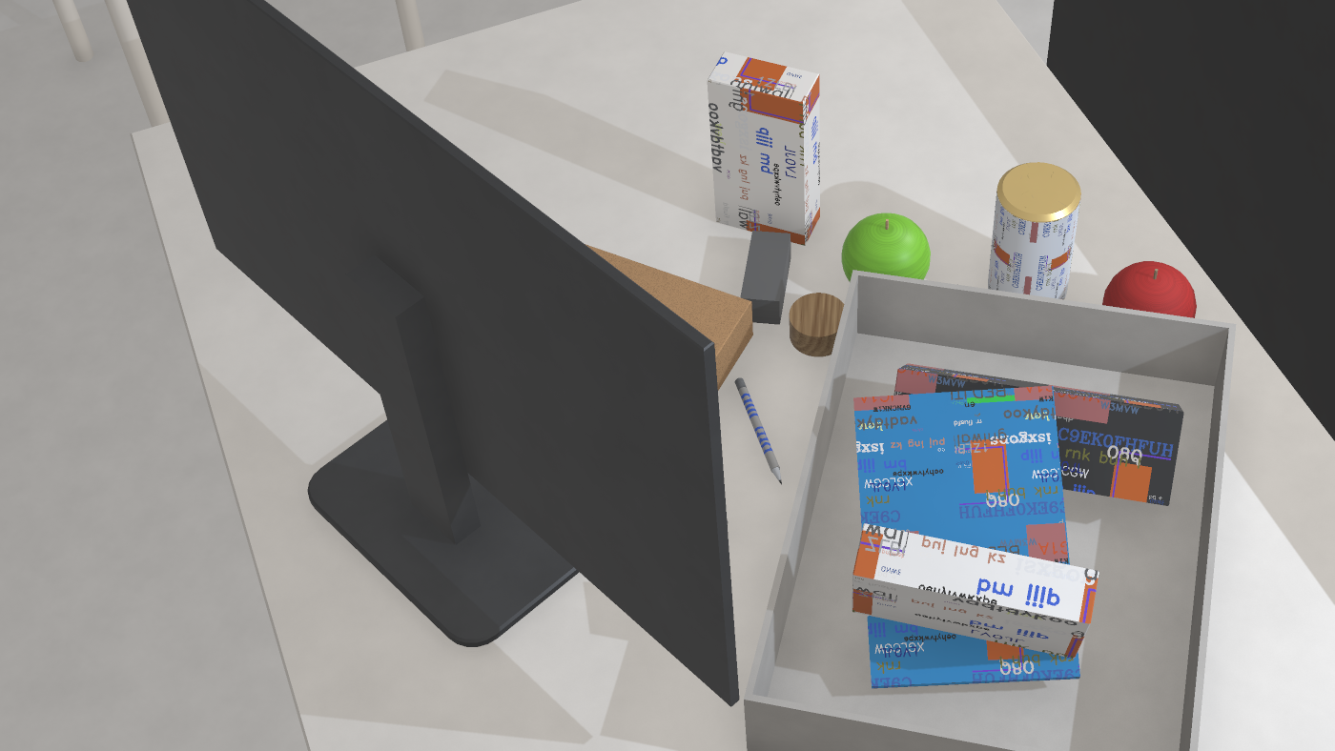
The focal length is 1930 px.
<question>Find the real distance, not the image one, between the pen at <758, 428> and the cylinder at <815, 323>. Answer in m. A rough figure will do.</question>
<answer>0.1m</answer>
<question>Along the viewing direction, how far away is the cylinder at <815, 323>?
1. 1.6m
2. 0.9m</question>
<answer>1. 1.6m</answer>
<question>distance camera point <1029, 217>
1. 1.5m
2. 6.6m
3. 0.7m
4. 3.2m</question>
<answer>1. 1.5m</answer>
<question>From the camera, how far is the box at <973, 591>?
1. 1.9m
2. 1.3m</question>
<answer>2. 1.3m</answer>
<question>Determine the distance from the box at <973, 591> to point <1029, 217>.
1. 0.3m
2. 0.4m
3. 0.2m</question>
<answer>2. 0.4m</answer>
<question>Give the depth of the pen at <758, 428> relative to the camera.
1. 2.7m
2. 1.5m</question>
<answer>2. 1.5m</answer>
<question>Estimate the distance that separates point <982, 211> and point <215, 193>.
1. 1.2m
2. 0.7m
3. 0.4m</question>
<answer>2. 0.7m</answer>
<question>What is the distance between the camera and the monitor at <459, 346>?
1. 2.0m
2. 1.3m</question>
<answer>2. 1.3m</answer>
